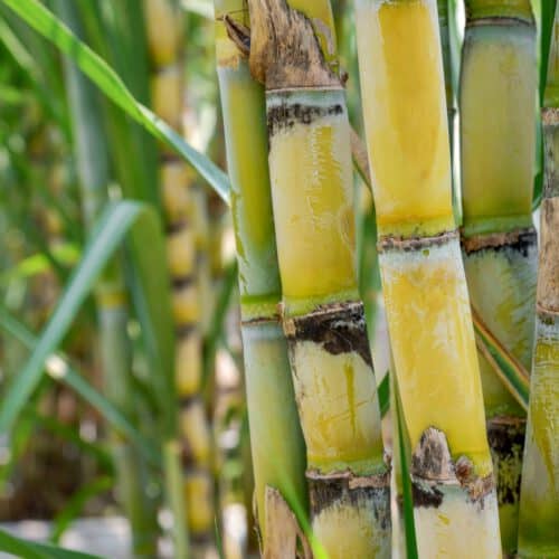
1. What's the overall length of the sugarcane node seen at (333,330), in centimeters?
3.7 centimeters.
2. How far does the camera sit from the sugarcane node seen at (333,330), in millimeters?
672 millimeters.
